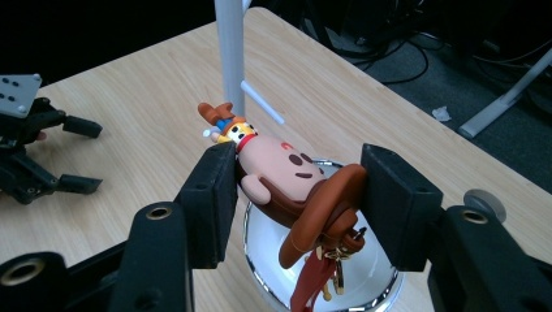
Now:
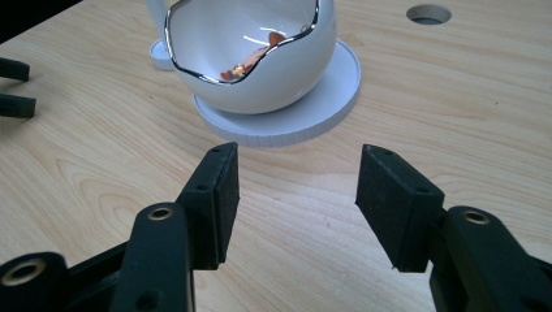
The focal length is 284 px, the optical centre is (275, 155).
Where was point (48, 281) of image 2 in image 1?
on the gripper
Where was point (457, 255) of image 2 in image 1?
on the gripper
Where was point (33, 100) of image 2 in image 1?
[99, 181]
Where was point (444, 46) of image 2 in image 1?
hidden
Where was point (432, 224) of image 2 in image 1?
on the gripper
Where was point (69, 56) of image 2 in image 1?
[138, 118]
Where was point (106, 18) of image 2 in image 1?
[180, 78]
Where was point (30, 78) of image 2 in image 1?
[99, 136]
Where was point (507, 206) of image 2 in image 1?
out of view
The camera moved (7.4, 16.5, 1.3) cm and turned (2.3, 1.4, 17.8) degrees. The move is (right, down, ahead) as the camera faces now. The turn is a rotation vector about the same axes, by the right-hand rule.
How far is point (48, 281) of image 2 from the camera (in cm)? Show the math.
Match in image 1: it moves with the camera, so can't triangulate
Depth by eye ≈ 5.3 cm
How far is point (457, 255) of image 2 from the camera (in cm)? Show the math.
Match in image 1: it moves with the camera, so can't triangulate
Depth by eye ≈ 6.1 cm
